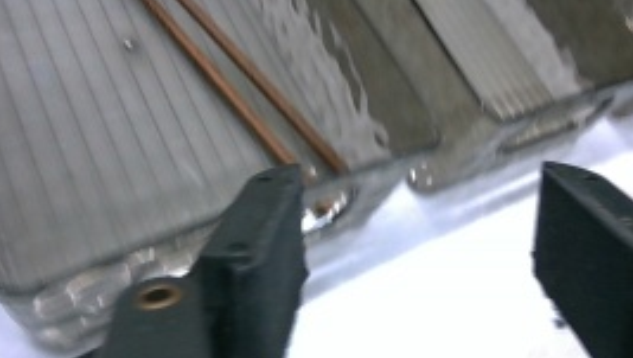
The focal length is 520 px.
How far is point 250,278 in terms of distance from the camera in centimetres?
7.1

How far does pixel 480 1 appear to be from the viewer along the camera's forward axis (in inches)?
14.80

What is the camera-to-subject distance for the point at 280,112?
0.888 feet

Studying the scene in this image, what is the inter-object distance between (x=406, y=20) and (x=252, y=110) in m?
0.088

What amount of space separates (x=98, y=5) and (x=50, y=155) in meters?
0.090

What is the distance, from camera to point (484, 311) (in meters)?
0.254

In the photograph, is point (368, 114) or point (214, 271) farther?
point (368, 114)

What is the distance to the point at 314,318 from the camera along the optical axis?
0.229 meters

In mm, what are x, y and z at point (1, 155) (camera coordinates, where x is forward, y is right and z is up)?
(225, -127, 10)

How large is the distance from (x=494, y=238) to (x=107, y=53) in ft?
0.726

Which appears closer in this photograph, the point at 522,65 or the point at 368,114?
the point at 368,114

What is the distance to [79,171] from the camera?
0.758 feet

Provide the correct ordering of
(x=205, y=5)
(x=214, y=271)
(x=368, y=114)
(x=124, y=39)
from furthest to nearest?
(x=205, y=5), (x=124, y=39), (x=368, y=114), (x=214, y=271)

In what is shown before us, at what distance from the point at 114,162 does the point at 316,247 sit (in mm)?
97

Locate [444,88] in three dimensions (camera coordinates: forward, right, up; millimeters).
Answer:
(229, 59, 41)

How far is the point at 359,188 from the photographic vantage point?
19.9cm

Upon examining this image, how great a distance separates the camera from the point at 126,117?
249 millimetres

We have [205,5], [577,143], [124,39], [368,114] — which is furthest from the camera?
[577,143]

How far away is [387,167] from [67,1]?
0.192 meters

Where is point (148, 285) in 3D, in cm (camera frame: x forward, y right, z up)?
(7.3, -2.2, -1.4)

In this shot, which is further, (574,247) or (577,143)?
(577,143)

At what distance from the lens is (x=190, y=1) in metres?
0.284

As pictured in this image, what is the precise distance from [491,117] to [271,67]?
12.8 centimetres
